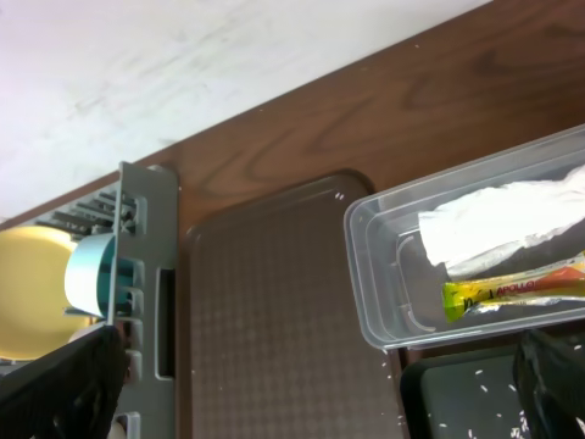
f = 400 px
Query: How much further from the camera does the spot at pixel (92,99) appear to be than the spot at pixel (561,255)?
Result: 0.217 m
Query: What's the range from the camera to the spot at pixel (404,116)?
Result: 0.471 m
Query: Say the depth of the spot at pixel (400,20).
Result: 0.475 m
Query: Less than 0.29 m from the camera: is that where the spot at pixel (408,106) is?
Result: no
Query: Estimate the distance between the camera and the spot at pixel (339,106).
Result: 0.524 m
